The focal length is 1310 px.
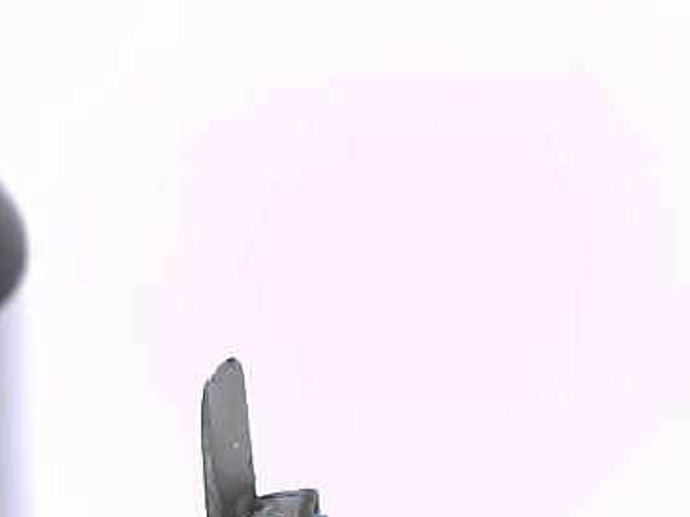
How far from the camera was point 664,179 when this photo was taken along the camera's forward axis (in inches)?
12.80

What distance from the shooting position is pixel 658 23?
1.130ft

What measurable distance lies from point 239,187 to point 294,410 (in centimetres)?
6.3

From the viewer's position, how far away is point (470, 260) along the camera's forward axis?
0.32 m

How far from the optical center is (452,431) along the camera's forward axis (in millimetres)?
304

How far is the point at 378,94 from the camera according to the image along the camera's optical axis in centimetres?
34.4

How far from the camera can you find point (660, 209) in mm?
322

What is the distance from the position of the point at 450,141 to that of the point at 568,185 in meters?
0.03

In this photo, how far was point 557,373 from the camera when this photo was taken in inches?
12.09

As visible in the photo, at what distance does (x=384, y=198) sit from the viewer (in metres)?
0.33

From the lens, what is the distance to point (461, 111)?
33.9 cm

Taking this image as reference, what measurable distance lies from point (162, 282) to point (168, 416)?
0.04 meters

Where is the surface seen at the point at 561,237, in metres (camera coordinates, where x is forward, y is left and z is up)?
(0.321, -0.054, 0.005)

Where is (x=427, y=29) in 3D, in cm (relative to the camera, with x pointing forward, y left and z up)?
(35.1, -2.2, 6.3)

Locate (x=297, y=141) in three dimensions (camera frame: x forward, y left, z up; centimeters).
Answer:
(34.0, 1.2, 3.1)

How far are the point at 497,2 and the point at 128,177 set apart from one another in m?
0.11

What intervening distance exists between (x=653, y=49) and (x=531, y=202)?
0.190ft

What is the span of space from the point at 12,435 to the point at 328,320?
8.6 cm
